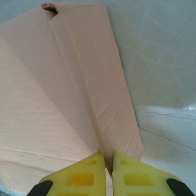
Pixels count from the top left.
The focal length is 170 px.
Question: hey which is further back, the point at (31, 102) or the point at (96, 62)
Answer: The point at (31, 102)

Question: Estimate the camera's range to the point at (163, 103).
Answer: Approx. 10.2 centimeters

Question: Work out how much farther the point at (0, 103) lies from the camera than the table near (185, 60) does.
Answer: Approx. 3.5 centimeters

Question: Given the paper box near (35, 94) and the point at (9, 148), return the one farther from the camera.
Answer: The point at (9, 148)

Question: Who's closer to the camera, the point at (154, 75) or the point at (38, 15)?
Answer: The point at (38, 15)

